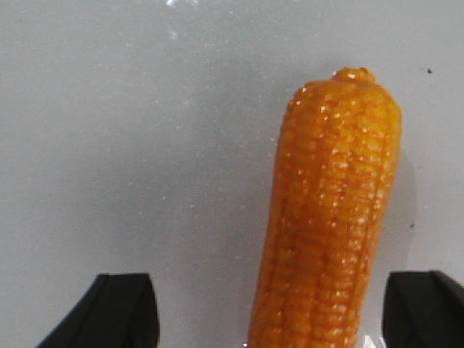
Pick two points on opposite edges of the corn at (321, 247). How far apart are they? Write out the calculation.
True size ≈ 3.7 cm
Edges: (266, 239), (374, 255)
Apparent size = √((374 − 266)² + (255 − 239)²) = 109 px
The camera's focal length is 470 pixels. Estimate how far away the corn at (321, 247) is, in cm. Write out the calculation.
Distance from the camera = focal length × true size / apparent size = 470 × 3.7 / 109 = 16.0 cm
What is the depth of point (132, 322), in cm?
9.3
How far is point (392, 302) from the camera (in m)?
0.107
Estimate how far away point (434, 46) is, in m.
0.200
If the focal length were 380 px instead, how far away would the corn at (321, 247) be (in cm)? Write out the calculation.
Distance from the camera = focal length × true size / apparent size = 380 × 3.7 / 109 = 12.9 cm
